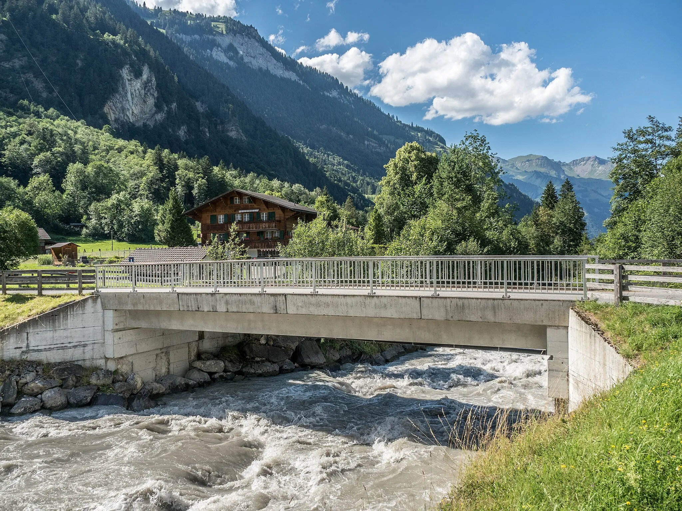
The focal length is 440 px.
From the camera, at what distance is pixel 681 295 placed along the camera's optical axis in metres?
9.60

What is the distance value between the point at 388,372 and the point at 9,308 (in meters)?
17.0

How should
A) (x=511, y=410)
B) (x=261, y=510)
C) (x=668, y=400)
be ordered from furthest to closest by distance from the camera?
(x=511, y=410) > (x=261, y=510) > (x=668, y=400)

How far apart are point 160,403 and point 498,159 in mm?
37836

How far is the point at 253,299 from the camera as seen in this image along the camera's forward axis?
14.8 metres

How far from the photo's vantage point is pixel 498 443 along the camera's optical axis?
7.91 m

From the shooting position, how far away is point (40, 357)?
55.5 feet

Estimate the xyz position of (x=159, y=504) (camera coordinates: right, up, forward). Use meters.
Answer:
(-4.05, -5.58, 9.85)

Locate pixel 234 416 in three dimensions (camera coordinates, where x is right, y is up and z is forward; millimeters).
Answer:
(-3754, -5680, 15555)

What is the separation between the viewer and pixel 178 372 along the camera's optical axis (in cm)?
1986

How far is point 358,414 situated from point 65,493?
8.91m

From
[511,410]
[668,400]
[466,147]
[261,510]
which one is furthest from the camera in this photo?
[466,147]

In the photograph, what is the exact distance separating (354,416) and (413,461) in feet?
13.4

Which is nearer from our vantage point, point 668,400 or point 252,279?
point 668,400

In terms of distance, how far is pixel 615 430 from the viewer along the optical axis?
549cm

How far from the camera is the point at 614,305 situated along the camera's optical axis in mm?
10758

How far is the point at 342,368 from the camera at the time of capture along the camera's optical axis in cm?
2319

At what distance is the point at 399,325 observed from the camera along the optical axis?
13492 millimetres

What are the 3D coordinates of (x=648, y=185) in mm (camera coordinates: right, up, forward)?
(25910, 5884, 37188)

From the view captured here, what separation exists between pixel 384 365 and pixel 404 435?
1118cm

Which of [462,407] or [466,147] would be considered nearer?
[462,407]

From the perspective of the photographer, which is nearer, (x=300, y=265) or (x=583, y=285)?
(x=583, y=285)

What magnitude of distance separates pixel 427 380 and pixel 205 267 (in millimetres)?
11180
